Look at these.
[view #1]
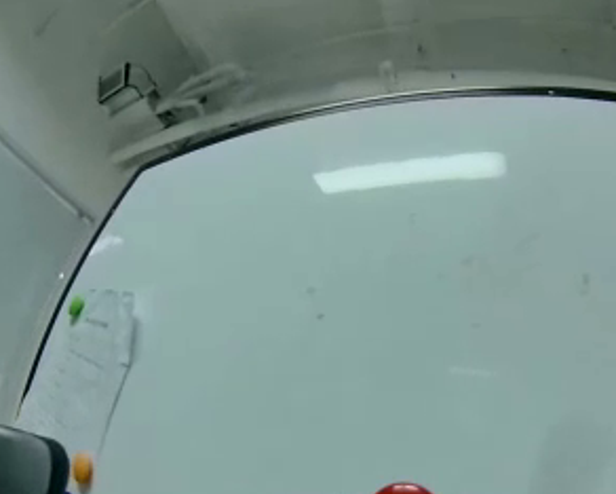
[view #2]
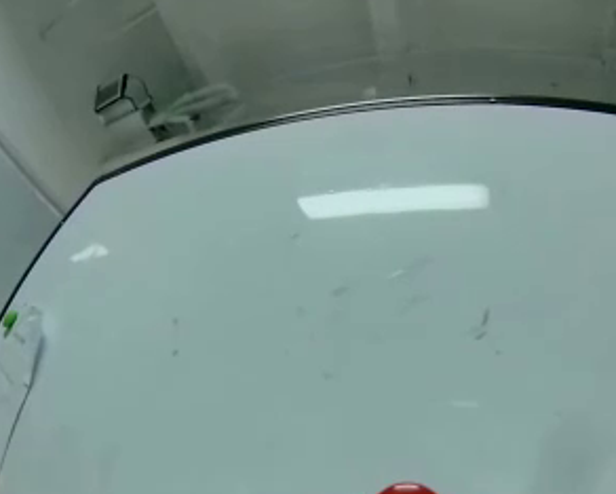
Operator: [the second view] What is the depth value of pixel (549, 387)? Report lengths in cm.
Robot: 8.9 cm
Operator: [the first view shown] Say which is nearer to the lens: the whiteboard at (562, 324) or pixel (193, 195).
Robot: the whiteboard at (562, 324)
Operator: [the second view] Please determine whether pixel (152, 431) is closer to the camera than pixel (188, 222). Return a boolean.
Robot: true
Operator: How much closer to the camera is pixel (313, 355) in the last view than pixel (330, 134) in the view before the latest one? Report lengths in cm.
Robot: 22.0 cm
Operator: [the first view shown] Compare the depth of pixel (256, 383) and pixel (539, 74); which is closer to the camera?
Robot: pixel (256, 383)
